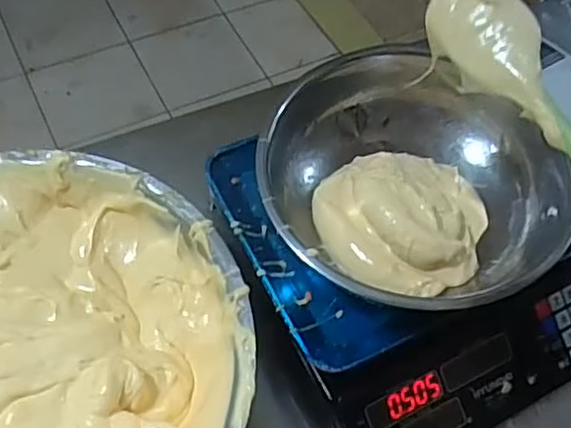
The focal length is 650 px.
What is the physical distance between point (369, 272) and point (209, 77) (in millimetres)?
1387

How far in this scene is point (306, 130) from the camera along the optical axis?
57.7 cm

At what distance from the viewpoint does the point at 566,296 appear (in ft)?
1.940

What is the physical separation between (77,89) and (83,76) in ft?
0.157

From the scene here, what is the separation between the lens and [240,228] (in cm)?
56.8

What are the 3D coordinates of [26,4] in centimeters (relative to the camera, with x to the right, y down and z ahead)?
(-77.7, -62.8, 197.9)

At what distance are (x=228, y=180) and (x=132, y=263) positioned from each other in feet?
0.380

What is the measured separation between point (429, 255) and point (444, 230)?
32 mm

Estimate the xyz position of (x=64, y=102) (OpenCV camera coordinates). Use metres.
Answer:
(-0.593, -0.301, 1.767)

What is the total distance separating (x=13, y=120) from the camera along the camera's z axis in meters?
1.734

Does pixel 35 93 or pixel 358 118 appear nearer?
pixel 358 118

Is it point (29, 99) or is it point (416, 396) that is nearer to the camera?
point (416, 396)

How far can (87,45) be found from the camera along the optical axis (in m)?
1.898

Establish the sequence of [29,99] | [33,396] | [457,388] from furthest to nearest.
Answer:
1. [29,99]
2. [457,388]
3. [33,396]

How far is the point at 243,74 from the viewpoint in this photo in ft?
5.987

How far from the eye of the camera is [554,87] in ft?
2.666

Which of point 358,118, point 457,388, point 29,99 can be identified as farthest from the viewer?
point 29,99

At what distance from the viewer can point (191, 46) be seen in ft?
6.027

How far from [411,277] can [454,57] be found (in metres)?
0.185

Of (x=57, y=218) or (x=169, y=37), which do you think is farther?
(x=169, y=37)

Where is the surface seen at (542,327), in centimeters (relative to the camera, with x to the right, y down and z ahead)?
(23.4, 10.3, 58.4)

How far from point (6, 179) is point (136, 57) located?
1.342 meters

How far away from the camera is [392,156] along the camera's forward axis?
1.956 ft
